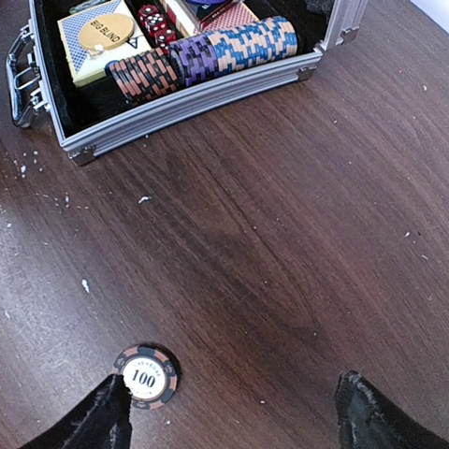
- finger alignment to the case at (79, 128): 100 millimetres left / 69 millimetres up.
- remaining stroke from the fingertips to the yellow disc at (108, 30): 192 millimetres.
- forward gap from fingertips along the gripper's pointing direction to the case at (79, 128): 132 millimetres.
- the yellow disc at (108, 30) in-plane fingertip correction: 99 millimetres left / 144 millimetres up.
